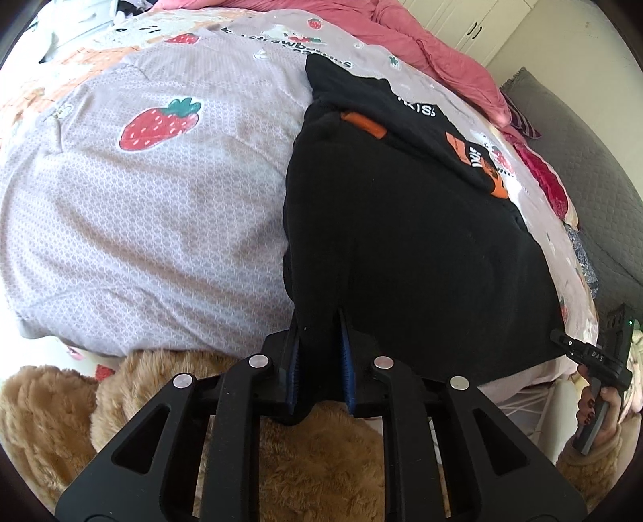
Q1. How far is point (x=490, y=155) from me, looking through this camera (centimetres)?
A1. 46.8 centimetres.

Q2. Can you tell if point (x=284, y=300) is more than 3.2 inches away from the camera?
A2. Yes.

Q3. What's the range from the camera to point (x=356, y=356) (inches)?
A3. 3.2 inches.

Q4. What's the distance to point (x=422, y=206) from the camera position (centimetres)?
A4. 19.5 centimetres.

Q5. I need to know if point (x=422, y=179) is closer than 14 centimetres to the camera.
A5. No.

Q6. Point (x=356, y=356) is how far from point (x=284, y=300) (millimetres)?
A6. 56 millimetres.

